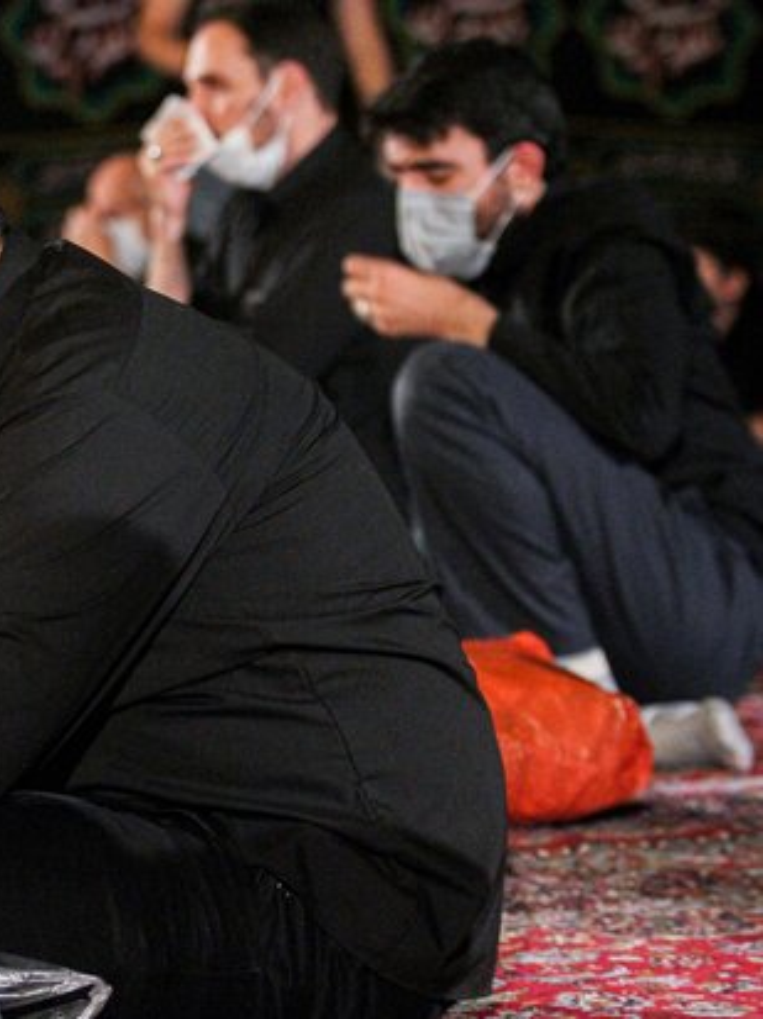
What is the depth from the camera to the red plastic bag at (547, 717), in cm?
605.0
